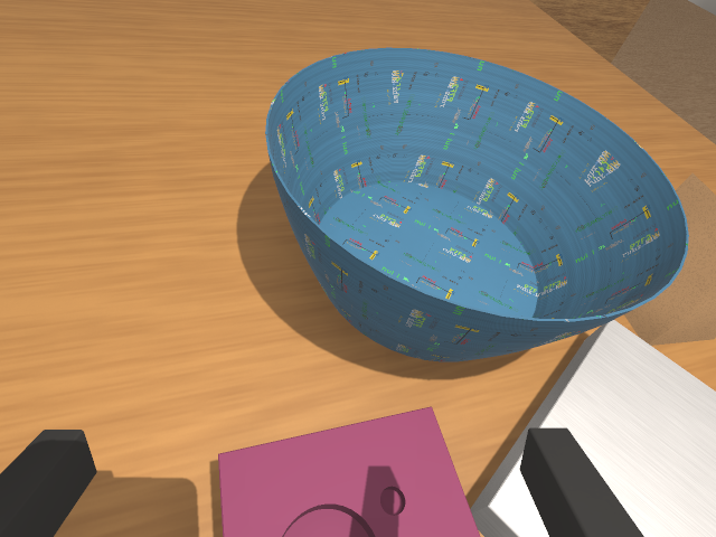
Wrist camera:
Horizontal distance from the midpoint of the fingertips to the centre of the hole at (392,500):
0.041 m
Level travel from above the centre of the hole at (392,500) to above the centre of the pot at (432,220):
0.174 m
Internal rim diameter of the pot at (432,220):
0.233 m
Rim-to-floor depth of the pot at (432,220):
0.098 m
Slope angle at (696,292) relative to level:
90 deg
